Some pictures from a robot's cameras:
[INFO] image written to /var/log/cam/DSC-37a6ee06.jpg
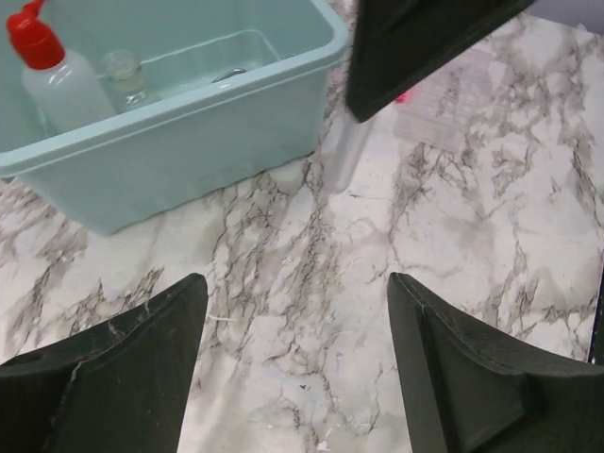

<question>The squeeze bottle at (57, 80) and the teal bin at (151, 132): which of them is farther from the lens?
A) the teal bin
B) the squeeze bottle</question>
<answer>B) the squeeze bottle</answer>
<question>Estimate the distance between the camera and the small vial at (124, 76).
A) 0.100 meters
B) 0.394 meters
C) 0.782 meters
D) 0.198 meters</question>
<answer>B) 0.394 meters</answer>
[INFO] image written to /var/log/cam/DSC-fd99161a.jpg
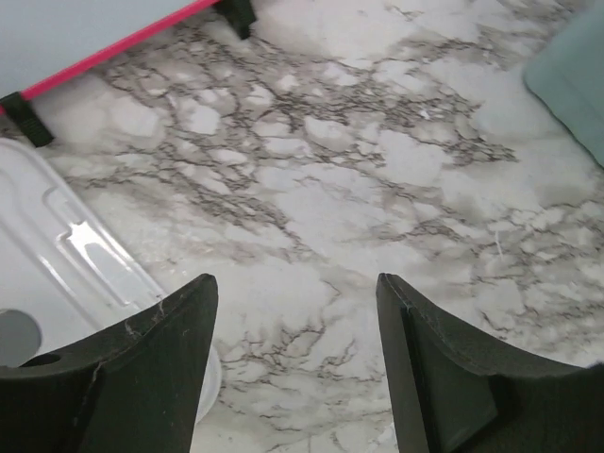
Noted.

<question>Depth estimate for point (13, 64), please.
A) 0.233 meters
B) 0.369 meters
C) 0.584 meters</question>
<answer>A) 0.233 meters</answer>
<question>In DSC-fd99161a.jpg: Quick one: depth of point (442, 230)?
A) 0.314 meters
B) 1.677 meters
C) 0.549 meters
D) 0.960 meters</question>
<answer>A) 0.314 meters</answer>
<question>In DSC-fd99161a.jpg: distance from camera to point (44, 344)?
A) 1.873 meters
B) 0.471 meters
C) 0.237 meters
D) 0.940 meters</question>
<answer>C) 0.237 meters</answer>
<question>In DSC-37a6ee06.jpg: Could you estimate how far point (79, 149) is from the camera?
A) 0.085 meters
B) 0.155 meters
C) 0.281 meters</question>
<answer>C) 0.281 meters</answer>
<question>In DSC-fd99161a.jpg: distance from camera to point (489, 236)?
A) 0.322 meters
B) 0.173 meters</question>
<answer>A) 0.322 meters</answer>
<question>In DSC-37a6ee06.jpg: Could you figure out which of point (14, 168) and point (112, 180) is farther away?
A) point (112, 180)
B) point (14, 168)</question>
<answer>A) point (112, 180)</answer>
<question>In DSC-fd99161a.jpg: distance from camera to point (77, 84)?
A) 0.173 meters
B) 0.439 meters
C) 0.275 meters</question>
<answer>C) 0.275 meters</answer>
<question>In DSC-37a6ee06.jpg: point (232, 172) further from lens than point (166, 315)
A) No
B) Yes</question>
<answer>B) Yes</answer>
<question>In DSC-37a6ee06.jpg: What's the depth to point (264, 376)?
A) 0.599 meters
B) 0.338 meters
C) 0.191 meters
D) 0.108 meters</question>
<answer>B) 0.338 meters</answer>
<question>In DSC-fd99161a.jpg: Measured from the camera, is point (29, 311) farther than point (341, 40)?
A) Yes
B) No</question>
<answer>B) No</answer>
